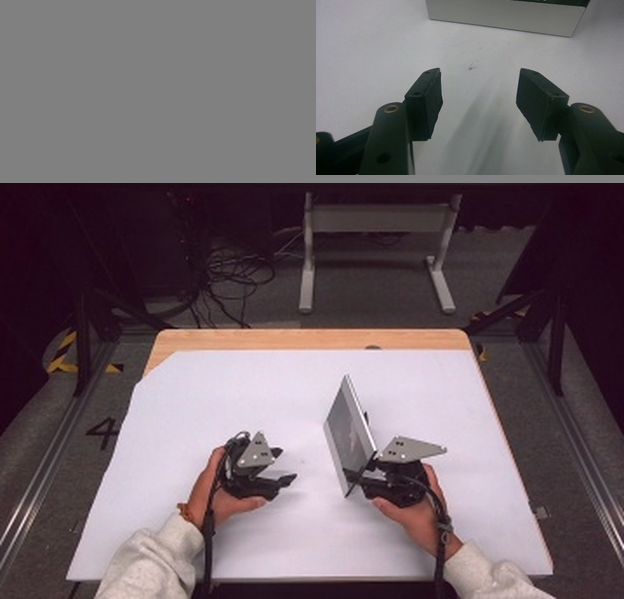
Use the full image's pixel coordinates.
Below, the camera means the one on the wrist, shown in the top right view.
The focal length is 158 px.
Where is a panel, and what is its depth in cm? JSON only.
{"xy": [505, 15], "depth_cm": 16.4}
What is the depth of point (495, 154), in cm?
11.3
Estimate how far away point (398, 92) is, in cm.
14.6
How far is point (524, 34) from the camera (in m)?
0.167
